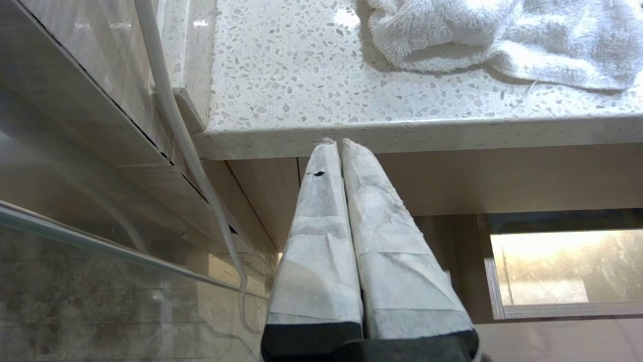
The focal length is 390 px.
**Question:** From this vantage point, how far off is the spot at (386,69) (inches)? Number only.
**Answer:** 10.6

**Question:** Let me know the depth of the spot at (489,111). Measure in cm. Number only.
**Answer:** 25.6

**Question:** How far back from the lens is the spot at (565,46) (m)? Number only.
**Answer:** 0.261

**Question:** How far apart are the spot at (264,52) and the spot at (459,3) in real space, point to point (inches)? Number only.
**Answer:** 5.2

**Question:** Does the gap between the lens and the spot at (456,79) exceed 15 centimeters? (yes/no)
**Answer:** Yes.

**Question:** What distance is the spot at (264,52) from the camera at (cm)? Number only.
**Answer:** 27.9

